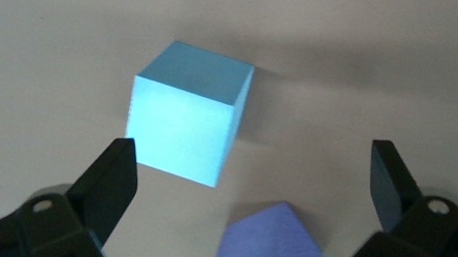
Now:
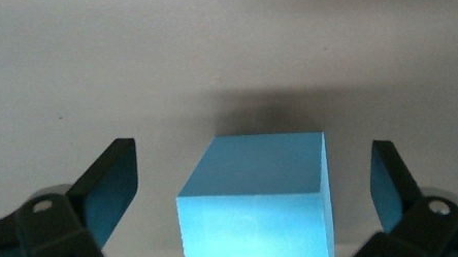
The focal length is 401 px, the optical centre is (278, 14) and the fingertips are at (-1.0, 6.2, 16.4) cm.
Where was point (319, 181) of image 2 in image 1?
[236, 98]
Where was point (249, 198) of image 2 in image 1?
[185, 94]
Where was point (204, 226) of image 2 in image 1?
[149, 103]
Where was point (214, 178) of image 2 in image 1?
[165, 70]
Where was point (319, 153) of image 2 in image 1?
[244, 79]
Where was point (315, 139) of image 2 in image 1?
[244, 69]
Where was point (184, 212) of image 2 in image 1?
[137, 88]
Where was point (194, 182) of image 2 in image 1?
[151, 68]
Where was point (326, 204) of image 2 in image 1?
[235, 115]
